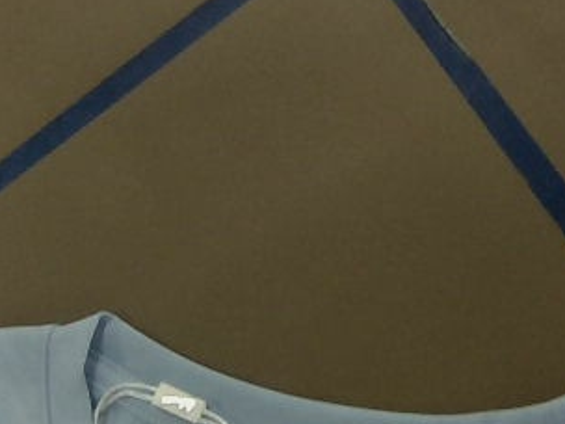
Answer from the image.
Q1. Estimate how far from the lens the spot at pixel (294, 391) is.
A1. 292 mm

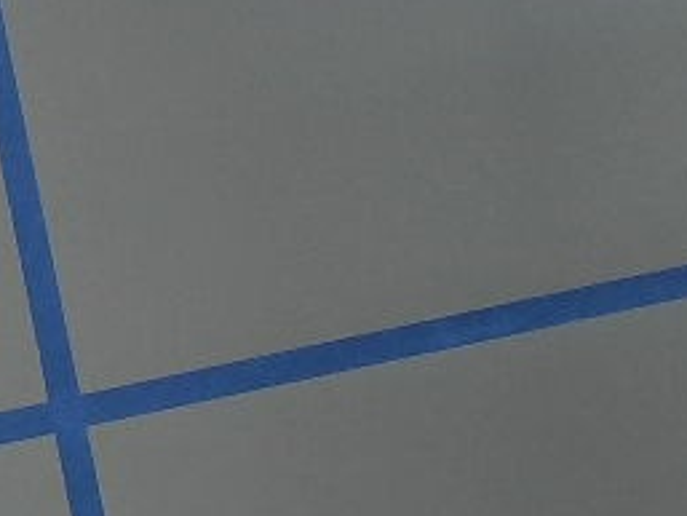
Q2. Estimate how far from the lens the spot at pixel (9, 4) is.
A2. 392 mm

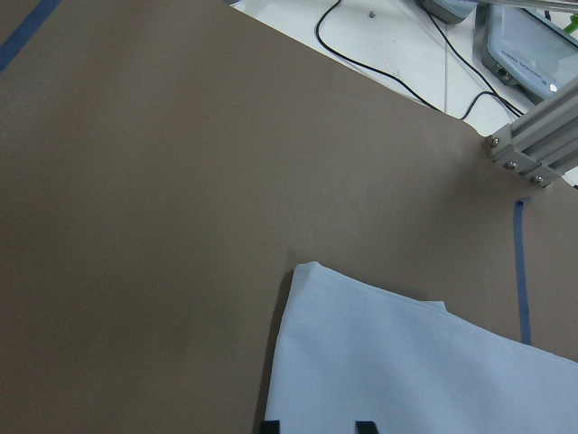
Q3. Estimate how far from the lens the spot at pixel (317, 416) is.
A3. 229 mm

